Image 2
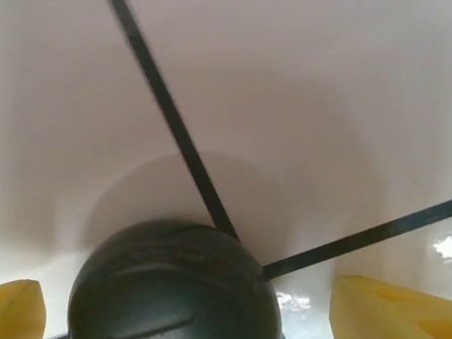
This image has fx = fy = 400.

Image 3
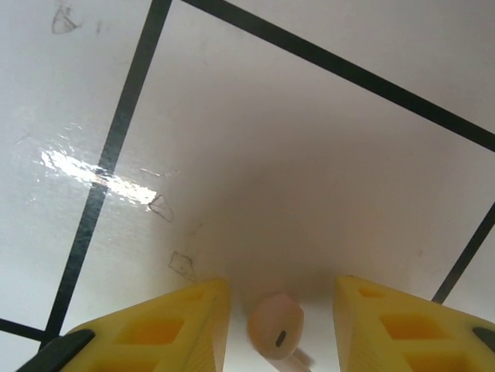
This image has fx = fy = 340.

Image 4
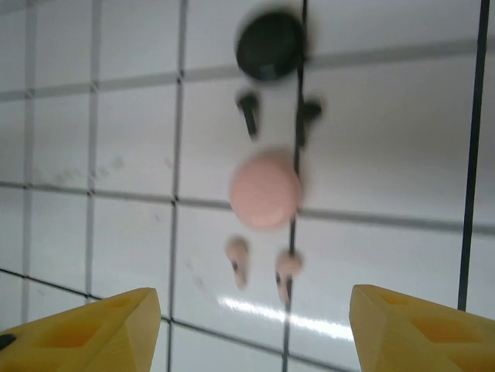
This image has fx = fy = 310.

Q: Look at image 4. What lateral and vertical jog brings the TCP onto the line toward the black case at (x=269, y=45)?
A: right by 12 mm, up by 68 mm
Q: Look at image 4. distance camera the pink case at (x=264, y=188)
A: around 198 mm
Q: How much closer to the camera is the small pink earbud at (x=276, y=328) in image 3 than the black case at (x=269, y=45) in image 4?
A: 107 mm
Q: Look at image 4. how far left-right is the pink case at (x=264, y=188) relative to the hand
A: right by 9 mm
